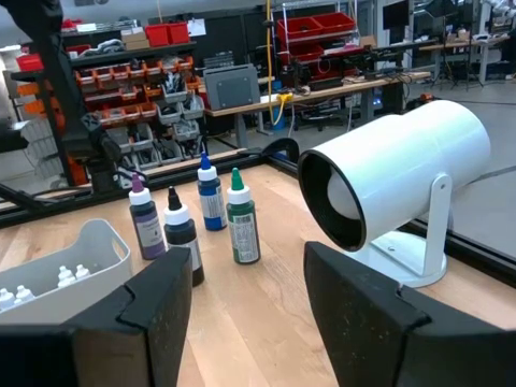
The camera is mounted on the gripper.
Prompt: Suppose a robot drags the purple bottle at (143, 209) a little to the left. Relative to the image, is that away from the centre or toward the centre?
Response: Away from the centre.

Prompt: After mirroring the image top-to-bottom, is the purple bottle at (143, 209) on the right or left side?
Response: Left.

